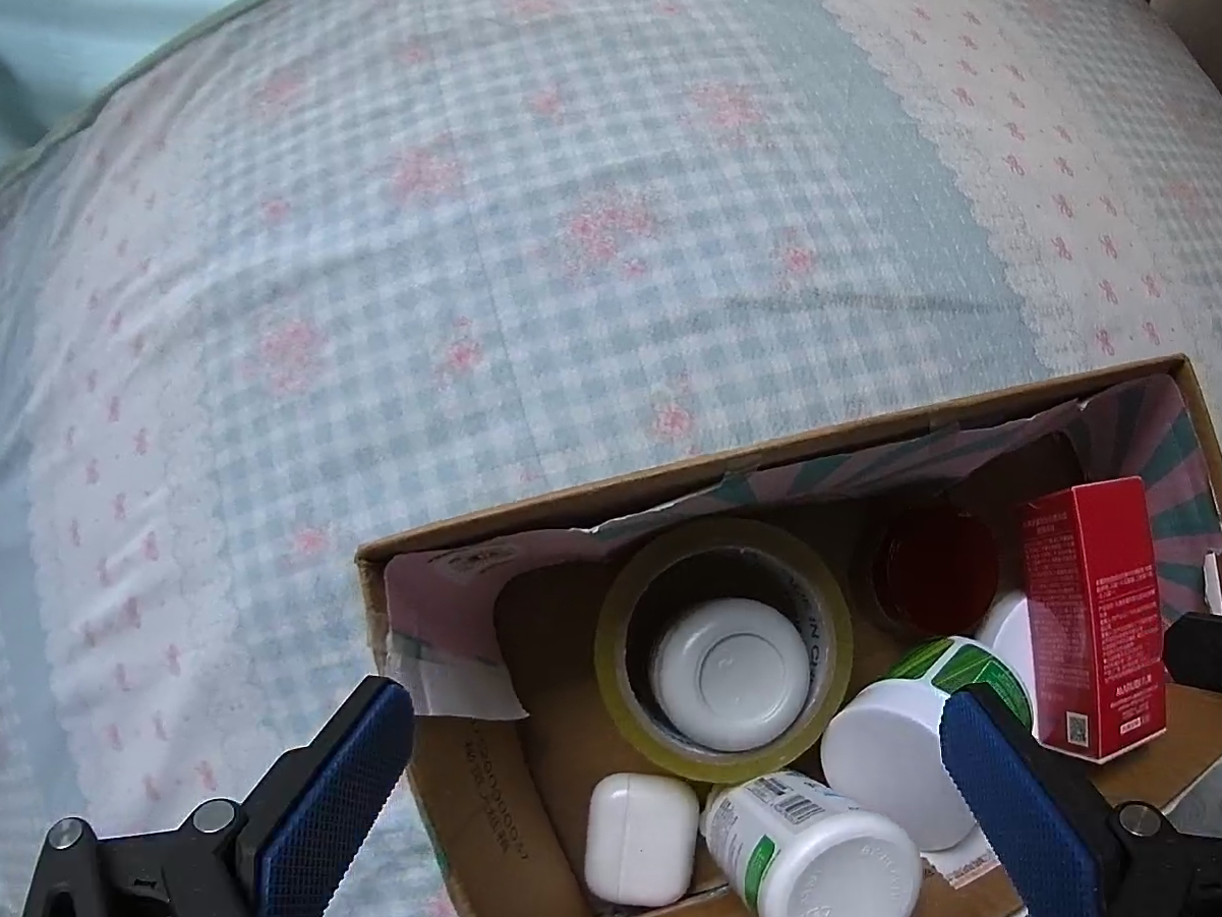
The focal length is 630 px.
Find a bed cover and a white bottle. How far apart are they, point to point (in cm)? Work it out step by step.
Bed cover: at (578, 222), depth ≈ 27.9 cm
White bottle: at (729, 670), depth ≈ 21.1 cm
Offset across the image ≈ 20.4 cm
Depth offset = 27.9 − 21.1 = 6.8 cm
Total distance = √(offset across the image² + depth offset²) = √(20.4² + 6.8²) = 21.5 cm
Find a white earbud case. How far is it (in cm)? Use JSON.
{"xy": [641, 834], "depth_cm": 22.0}
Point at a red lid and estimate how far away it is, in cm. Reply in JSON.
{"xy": [935, 565], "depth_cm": 23.0}
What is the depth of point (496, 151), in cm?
28.3
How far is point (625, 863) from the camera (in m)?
0.22
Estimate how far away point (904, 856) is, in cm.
14.9
